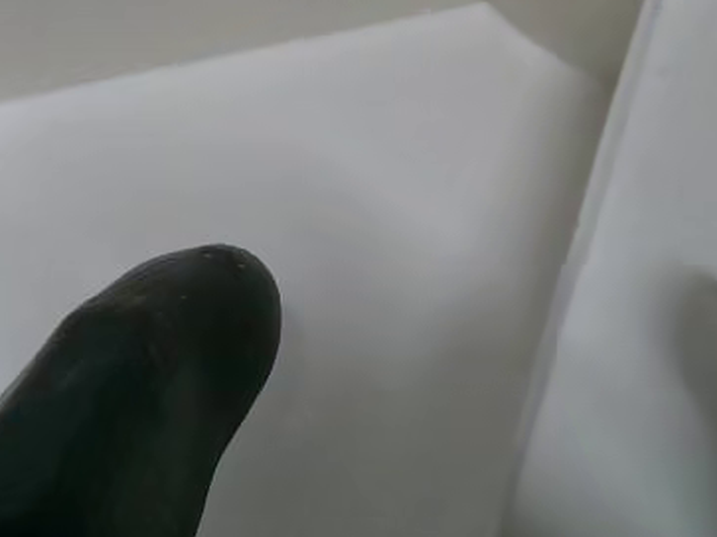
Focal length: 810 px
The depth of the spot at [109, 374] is 6.9 centimetres.
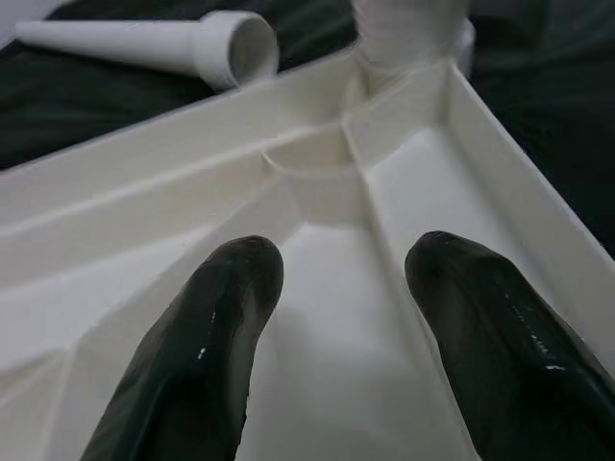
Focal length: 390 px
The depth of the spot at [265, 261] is 9.1 centimetres.
